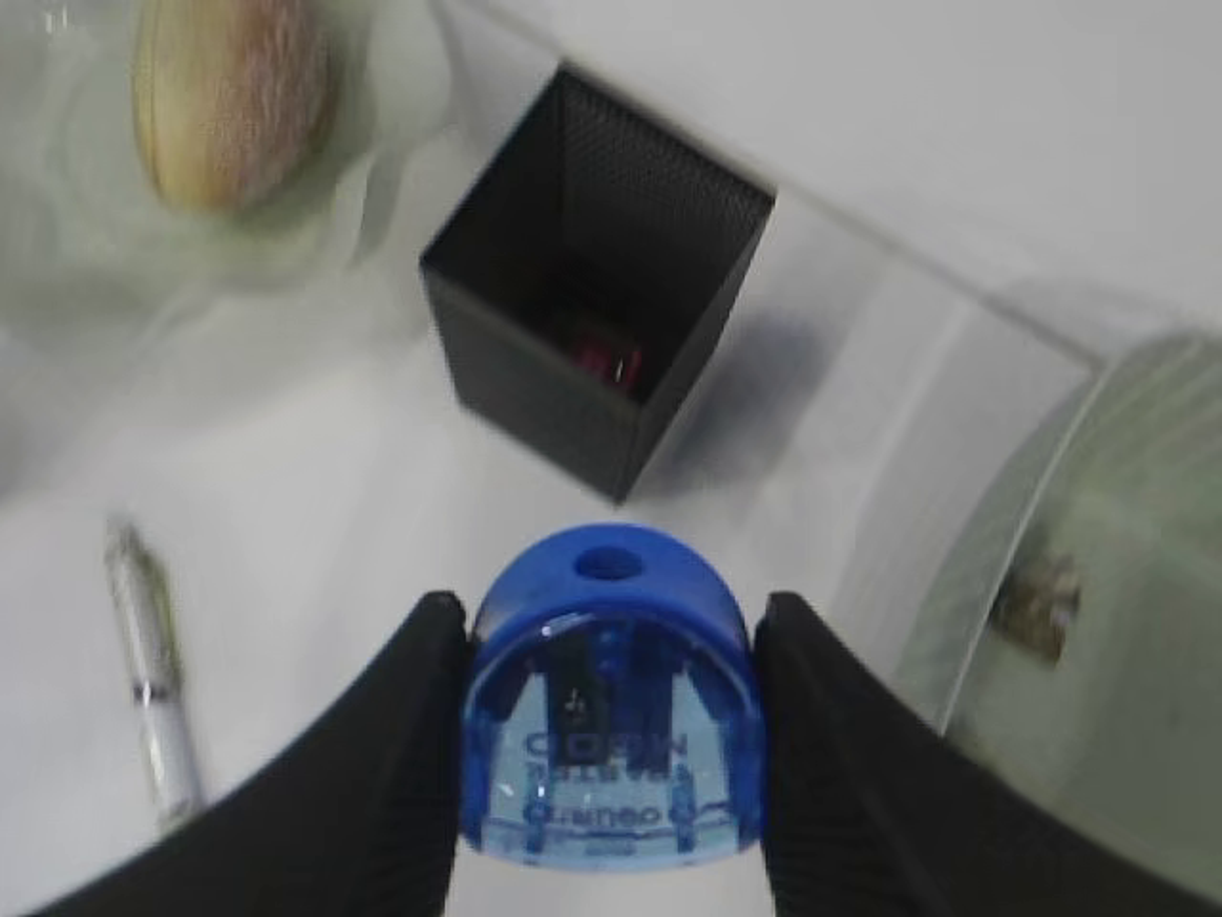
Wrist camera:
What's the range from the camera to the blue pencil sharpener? Close to 4.1 in.
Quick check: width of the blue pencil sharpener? 1.3 in or so.
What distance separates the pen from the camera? I'd estimate 12.5 in.
